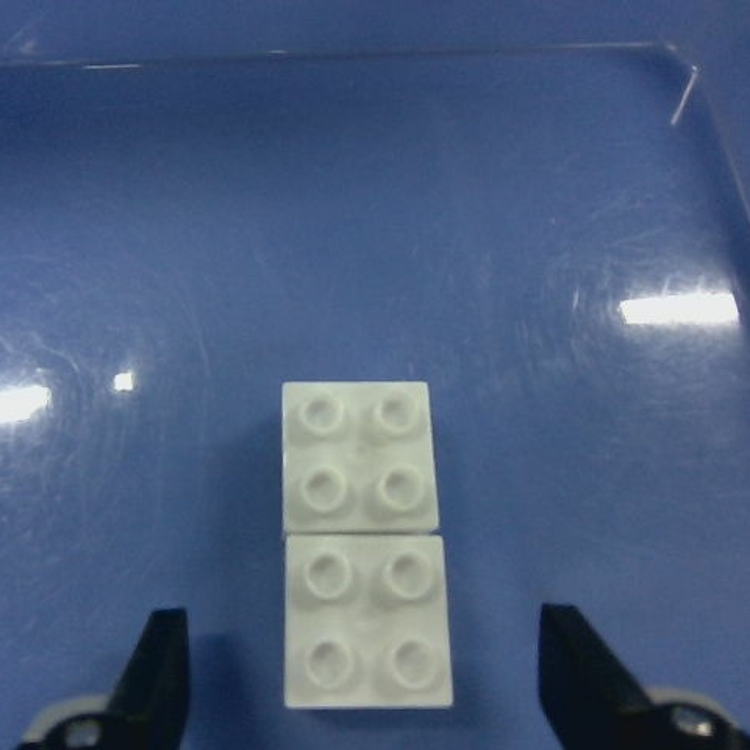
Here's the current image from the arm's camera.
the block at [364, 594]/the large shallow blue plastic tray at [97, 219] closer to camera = the block
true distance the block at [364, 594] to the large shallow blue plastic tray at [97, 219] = 0.119m
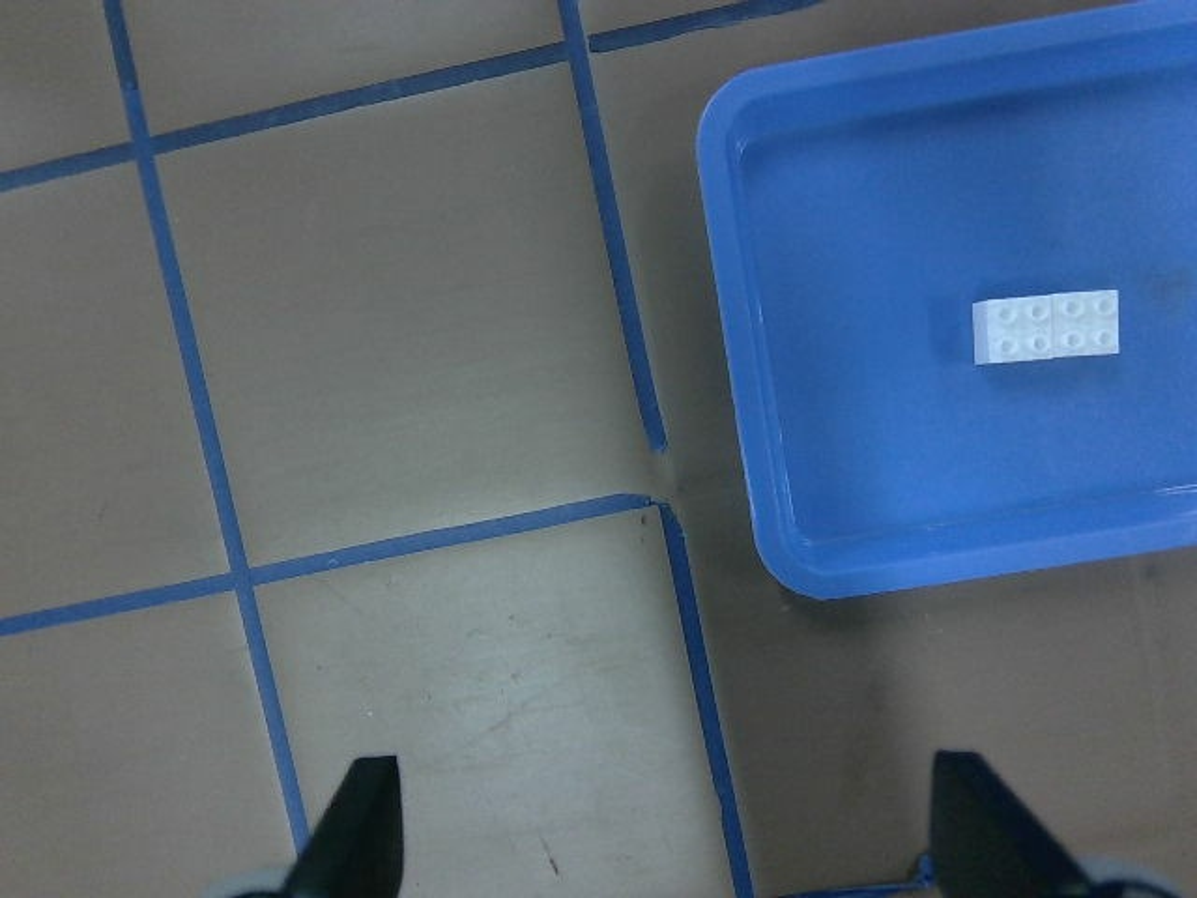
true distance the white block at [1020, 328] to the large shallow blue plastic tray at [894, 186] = 0.097m
